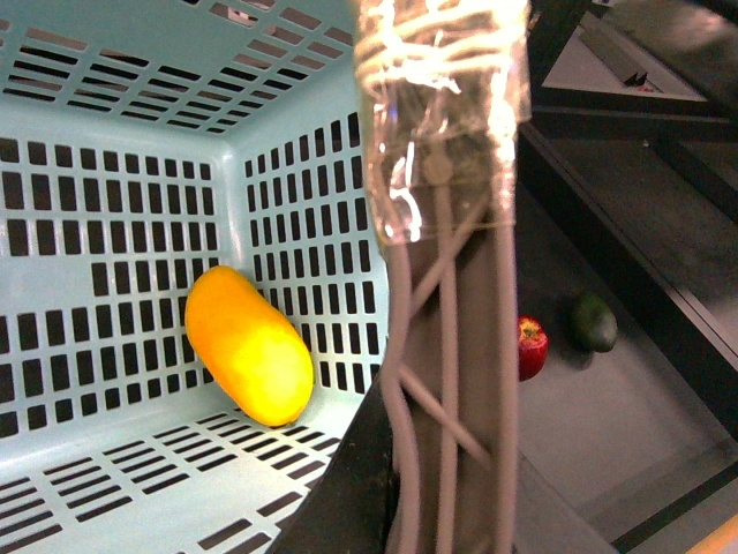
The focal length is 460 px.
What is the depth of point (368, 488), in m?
0.07
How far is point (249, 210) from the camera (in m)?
0.33
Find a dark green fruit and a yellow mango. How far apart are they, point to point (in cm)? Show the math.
Dark green fruit: pixel (593, 324), depth ≈ 69.0 cm
Yellow mango: pixel (248, 346), depth ≈ 27.5 cm
Gap across the image ≈ 41.1 cm
Depth gap = 69.0 - 27.5 = 41.5 cm
Distance = √(gap across the image² + depth gap²) = √(41.1² + 41.5²) = 58.4 cm
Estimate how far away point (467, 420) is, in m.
0.07
